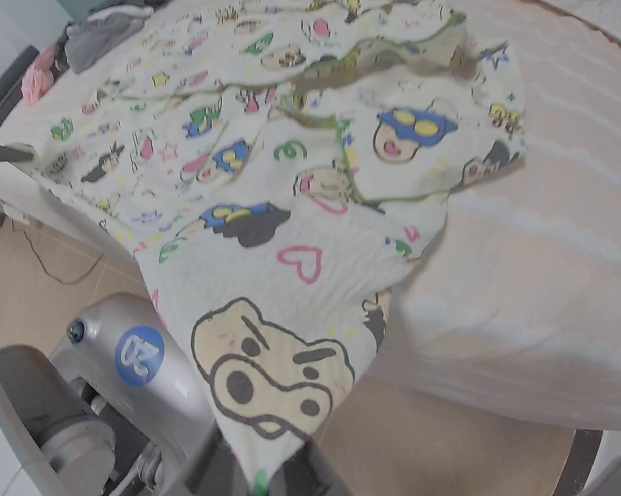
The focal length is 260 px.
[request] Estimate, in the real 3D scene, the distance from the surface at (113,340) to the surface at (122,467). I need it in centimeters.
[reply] 23.9
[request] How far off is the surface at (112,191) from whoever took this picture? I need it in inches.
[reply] 8.8
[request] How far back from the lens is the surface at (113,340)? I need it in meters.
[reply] 0.334
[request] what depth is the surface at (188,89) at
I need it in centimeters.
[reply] 26.5
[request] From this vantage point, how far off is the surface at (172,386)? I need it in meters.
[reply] 0.305
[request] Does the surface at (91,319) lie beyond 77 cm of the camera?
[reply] No.
